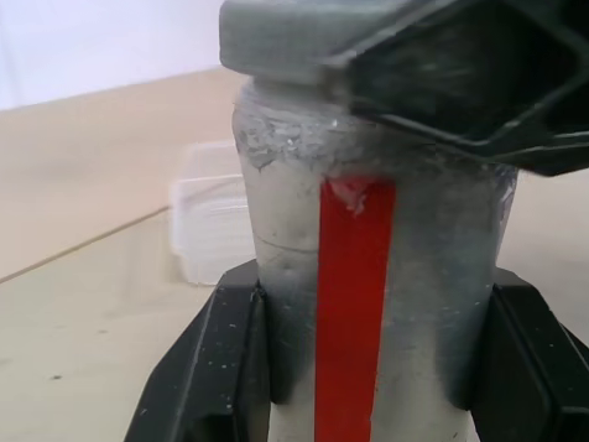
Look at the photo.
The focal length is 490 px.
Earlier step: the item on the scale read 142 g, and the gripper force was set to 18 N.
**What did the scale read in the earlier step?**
The scale read 142 g.

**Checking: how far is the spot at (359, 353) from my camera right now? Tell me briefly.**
Close to 2.7 inches.

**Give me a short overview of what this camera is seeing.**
A silvery-grey object fills the middle of the view, with black gripper fingers on either side of its lower part and a dark, blurry part reaching in from the upper right. Behind it, a clear plastic container sits on a pale wooden-looking surface, with a whitish area beyond.

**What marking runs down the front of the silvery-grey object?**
A red vertical stripe runs down the front of it.

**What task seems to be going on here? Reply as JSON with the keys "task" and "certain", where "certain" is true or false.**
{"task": "holding or handling a silvery-grey object with the gripper", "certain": false}

